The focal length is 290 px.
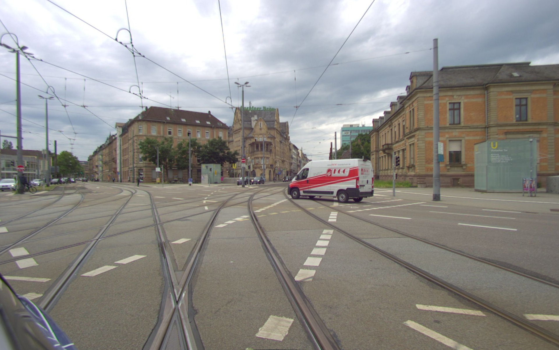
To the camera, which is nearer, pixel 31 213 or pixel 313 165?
pixel 31 213

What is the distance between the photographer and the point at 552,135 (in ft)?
97.5

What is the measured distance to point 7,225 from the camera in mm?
8874

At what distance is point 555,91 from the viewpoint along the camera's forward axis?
3009 centimetres

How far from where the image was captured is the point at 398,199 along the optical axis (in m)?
18.5

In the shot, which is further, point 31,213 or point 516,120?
point 516,120

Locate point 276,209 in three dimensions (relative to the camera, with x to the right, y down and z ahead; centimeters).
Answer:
(5, 145, 1231)

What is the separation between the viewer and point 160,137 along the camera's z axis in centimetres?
7446

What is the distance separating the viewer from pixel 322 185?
17.4 meters

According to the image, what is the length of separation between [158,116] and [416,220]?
75571 millimetres

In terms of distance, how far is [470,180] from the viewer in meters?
31.7

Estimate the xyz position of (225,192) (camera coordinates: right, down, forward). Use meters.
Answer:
(-4.11, 1.51, 23.93)

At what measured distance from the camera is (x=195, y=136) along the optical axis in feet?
232

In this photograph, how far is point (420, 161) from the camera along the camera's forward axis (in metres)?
32.7

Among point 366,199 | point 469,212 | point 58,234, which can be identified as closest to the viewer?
point 58,234

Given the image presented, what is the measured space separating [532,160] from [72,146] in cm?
5115

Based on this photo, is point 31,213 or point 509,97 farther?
point 509,97

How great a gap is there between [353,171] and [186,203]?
917 centimetres

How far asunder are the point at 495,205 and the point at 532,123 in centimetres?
2224

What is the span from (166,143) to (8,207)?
170 feet

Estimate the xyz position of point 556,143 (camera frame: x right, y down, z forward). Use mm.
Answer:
(28766, -3050, 29716)

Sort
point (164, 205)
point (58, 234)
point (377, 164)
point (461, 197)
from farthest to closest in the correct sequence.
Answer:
point (461, 197), point (377, 164), point (164, 205), point (58, 234)

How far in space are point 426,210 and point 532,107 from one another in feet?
93.0
